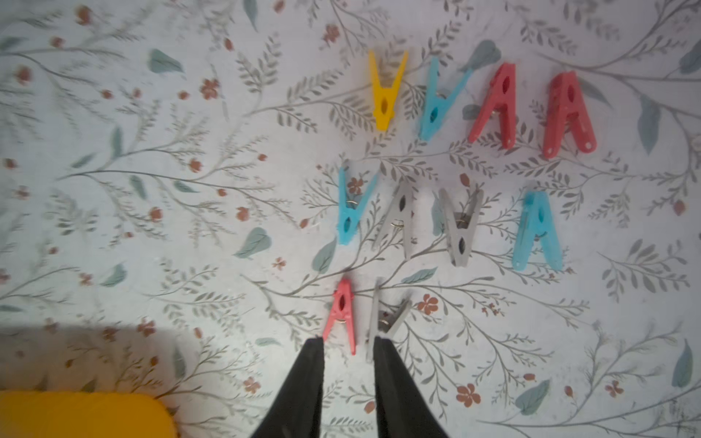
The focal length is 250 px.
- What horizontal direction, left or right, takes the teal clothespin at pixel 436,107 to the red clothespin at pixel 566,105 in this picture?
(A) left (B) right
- (B)
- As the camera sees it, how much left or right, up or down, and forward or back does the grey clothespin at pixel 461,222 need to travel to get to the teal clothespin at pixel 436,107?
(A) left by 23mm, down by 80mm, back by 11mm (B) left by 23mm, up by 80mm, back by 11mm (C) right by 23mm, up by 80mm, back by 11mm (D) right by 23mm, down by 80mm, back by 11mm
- (B)
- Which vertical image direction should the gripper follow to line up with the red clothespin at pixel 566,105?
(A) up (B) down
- (A)
